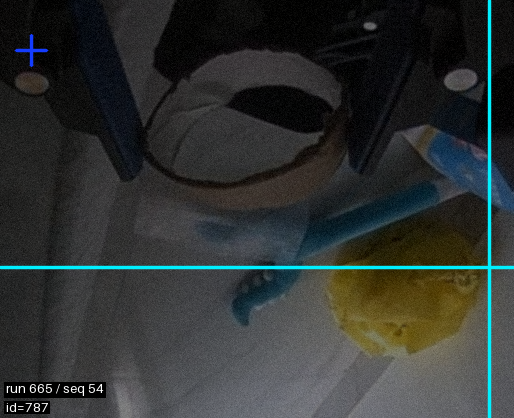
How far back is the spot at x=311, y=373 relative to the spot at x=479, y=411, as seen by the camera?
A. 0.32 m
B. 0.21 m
A
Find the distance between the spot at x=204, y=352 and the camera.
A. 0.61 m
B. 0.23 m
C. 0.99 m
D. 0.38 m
C
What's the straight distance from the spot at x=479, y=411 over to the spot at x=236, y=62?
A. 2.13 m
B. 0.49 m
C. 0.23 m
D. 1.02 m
D
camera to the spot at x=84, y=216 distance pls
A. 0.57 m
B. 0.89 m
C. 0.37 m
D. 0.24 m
D
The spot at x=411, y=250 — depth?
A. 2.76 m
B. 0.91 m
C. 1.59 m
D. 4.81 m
B
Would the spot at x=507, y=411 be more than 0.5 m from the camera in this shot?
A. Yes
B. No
A
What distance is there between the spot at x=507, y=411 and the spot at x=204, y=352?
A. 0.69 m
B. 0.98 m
A
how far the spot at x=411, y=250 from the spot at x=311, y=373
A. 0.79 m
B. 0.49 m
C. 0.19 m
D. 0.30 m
B
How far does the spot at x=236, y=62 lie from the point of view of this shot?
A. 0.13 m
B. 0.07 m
A
